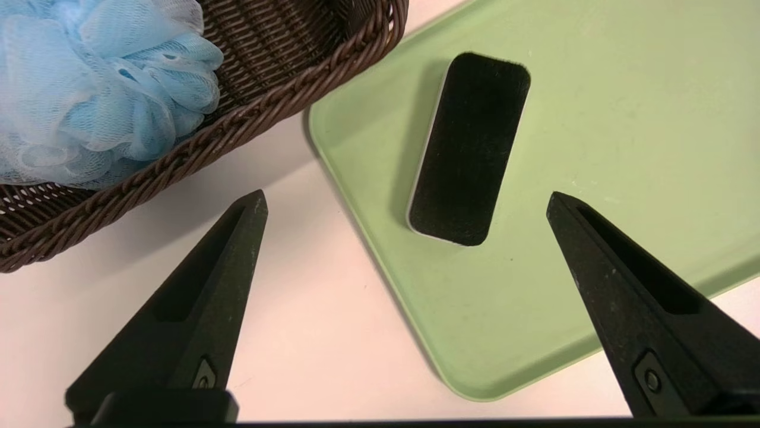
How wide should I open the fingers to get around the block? 56 mm
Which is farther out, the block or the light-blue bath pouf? The block
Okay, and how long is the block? 126 mm
